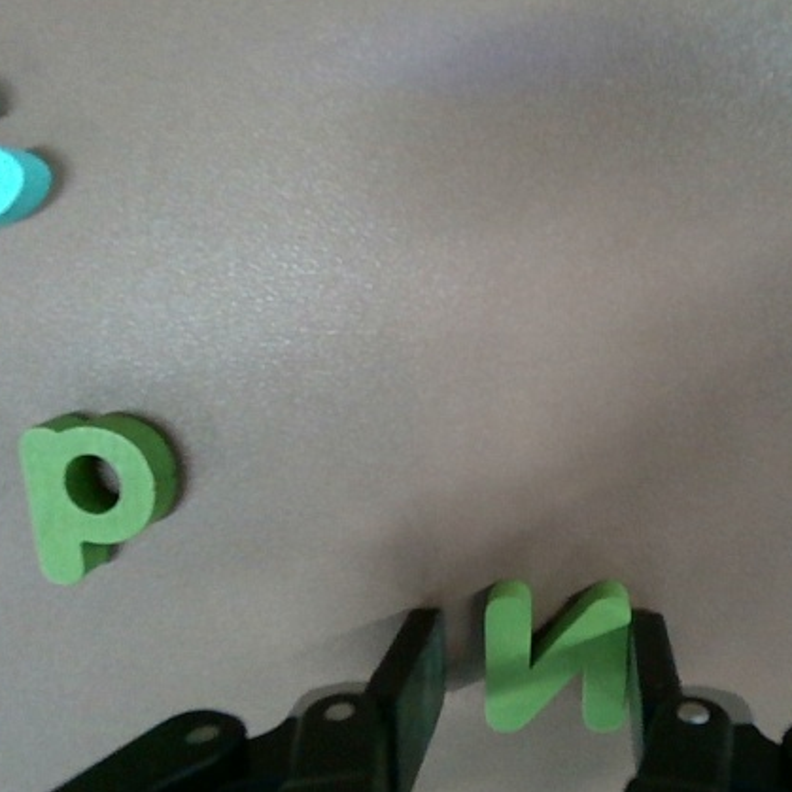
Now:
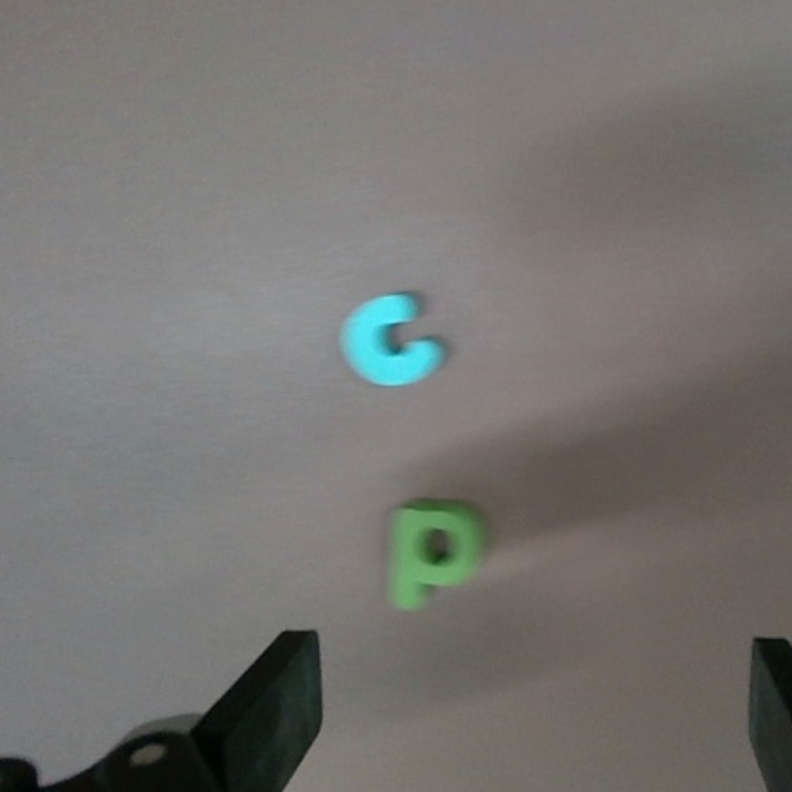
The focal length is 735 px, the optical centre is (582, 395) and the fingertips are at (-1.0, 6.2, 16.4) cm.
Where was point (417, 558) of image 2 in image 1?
[71, 503]
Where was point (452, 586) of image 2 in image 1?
[125, 544]
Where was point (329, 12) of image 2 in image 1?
out of view
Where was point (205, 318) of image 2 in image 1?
out of view
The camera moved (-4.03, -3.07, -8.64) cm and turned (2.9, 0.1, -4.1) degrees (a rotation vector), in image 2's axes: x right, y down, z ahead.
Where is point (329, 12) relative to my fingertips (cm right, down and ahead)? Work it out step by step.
Match in image 1: out of view, so can't triangulate
Depth by eye ≈ 20.3 cm
Right of the camera ≈ -7.1 cm
Down from the camera ≈ -10.7 cm
From the fingertips = (right, down, depth) − fingertips = (-7.1, -10.7, 20.3) − (-1.0, 6.2, 16.4) = (-6.1, -16.9, 3.9) cm
Between the fingers? no
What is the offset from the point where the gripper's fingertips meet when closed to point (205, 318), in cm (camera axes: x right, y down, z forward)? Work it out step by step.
Match in image 1: out of view, so can't triangulate
Depth by eye ≈ 21.9 cm
Right of the camera = (x − centre x) × depth / focal length = (205 − 582) × 21.9 / 735 = -11.2 cm
Down from the camera = (y − centre y) × depth / focal length = (318 − 395) × 21.9 / 735 = -2.3 cm
From the fingertips = (right, down, depth) − fingertips = (-11.2, -2.3, 21.9) − (-1.0, 6.2, 16.4) = (-10.2, -8.5, 5.5) cm
Between the fingers? no
